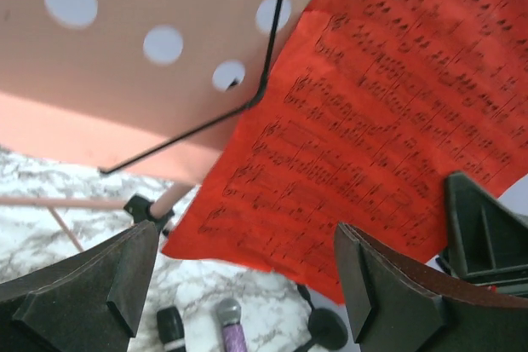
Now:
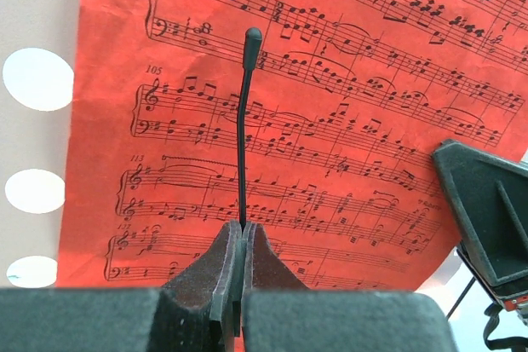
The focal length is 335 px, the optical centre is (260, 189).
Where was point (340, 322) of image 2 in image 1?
on the gripper
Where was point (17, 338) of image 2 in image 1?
on the gripper
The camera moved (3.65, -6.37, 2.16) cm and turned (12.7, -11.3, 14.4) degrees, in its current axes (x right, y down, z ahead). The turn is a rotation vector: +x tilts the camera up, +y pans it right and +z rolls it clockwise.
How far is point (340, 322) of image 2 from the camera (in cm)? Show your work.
Match in image 1: it moves with the camera, so can't triangulate
Estimated depth: about 3.2 cm
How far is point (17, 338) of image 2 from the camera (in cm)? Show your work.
Match in image 1: it moves with the camera, so can't triangulate
Estimated depth: about 3.1 cm
